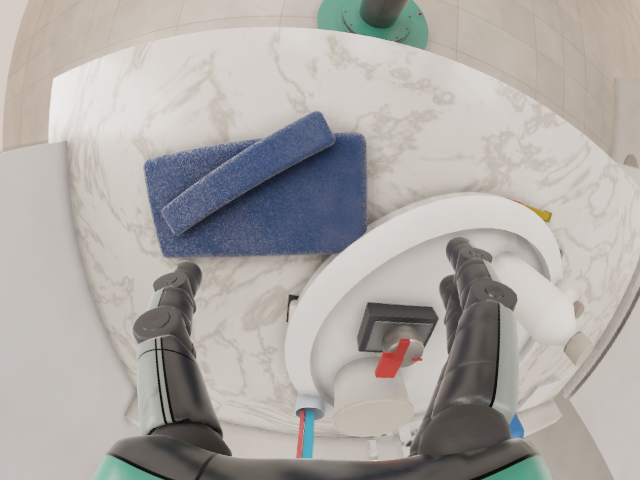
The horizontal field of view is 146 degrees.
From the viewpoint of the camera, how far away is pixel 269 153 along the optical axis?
299 mm

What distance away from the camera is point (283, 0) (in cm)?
83.3

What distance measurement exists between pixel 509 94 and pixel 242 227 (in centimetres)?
49.9

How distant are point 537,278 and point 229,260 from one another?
513mm

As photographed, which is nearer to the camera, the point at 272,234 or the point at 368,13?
the point at 272,234

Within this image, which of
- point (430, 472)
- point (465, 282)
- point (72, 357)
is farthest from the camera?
point (72, 357)

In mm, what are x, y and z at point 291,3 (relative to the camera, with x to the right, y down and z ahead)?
(-141, -1167, 841)

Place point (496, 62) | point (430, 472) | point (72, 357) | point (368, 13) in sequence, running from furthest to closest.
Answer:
1. point (496, 62)
2. point (368, 13)
3. point (72, 357)
4. point (430, 472)

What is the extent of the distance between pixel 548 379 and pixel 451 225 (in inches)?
38.08

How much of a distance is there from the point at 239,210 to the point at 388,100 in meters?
0.270

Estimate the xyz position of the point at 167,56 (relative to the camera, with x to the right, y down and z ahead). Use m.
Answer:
(-0.253, -0.304, 0.282)

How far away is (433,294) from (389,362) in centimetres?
15.7

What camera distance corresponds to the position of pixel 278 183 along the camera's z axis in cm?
33.5

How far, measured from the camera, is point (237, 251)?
1.228ft

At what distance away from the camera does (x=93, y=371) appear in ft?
1.422

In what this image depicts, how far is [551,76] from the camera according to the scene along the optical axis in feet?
2.787

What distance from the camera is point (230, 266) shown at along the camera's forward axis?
1.374 ft

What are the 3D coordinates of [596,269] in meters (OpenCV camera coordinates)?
(0.817, 0.087, 0.409)

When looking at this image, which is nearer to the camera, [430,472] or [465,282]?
[430,472]

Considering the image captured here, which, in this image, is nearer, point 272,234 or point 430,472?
point 430,472

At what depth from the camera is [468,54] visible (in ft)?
2.935

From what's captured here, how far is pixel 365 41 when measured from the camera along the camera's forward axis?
28.0cm

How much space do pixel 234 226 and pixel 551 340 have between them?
1.632 ft
